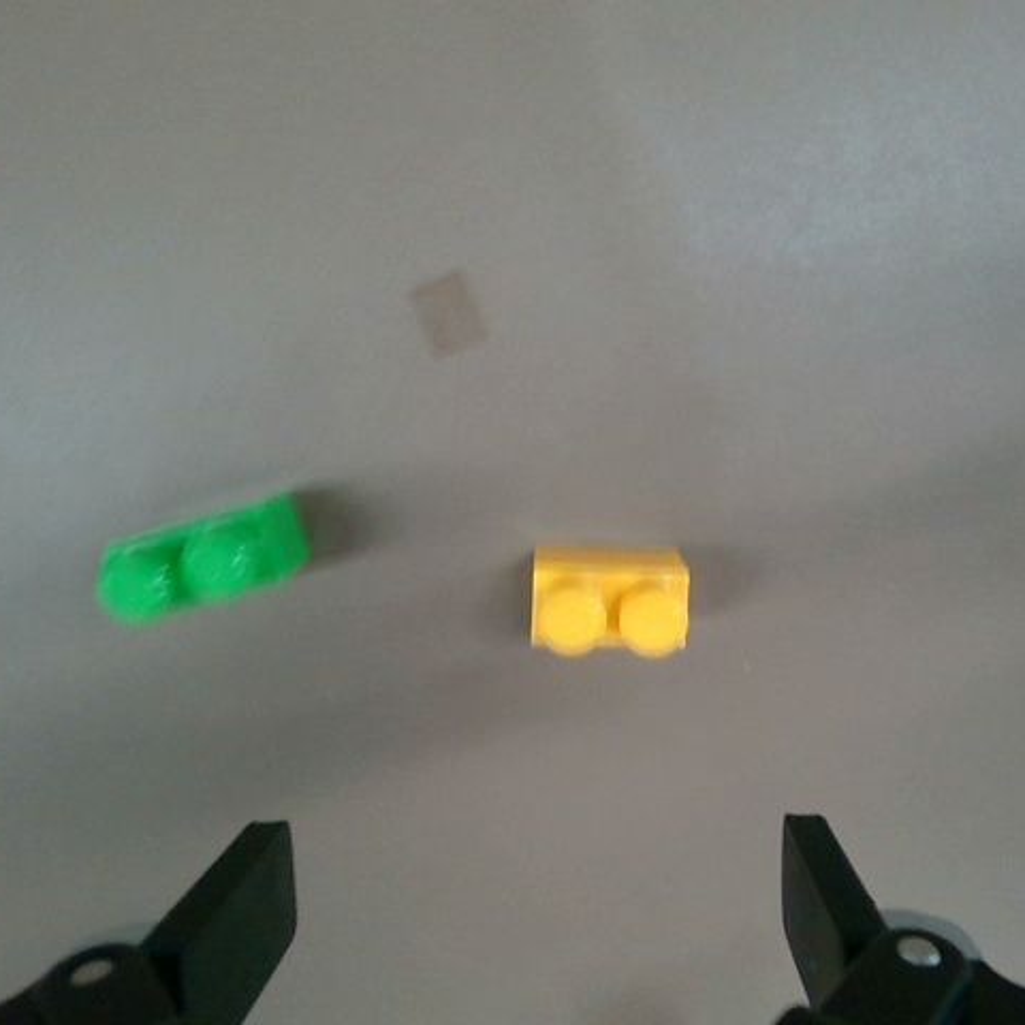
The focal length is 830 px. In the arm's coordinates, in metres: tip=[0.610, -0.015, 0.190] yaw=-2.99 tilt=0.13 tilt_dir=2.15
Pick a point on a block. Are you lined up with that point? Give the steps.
Block: at (594, 596)
Spot straight below the gripper: (545, 597)
Error right in the image ≈ 0.019 m
Error up in the image ≈ 0.000 m
Image right, in the arm's axes = (cos(yaw), sin(yaw)) = (cos(-2.99), sin(-2.99)) = (-0.989, -0.151)
Image up, in the arm's axes = (-sin(yaw), cos(yaw)) = (0.151, -0.989)
Move = error right × image right + error up × image up = 0.019 × (-0.989, -0.151) + 0.000 × (0.151, -0.989) = (-0.019, -0.003) m
Goal = tip + move = (0.610, -0.015) + (-0.019, -0.003) = (0.591, -0.018) m
Distance to move = √((-0.019)² + (-0.003)²) = 0.019 m
Lined up (within 0.02 m)? 0.019 < 0.02, so yes
